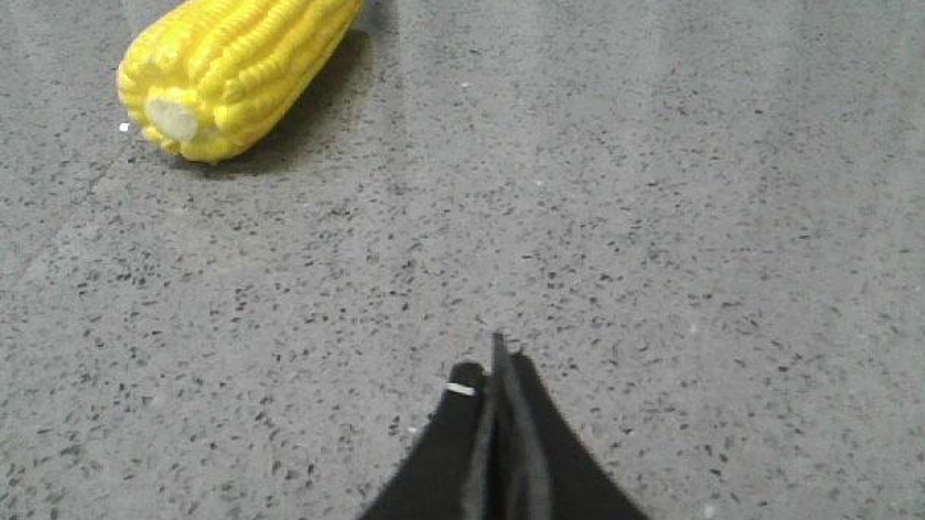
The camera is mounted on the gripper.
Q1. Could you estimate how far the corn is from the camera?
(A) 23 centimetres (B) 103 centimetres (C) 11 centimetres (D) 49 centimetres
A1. A

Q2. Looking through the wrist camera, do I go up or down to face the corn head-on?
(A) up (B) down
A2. A

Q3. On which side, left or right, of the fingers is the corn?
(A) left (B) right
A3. A

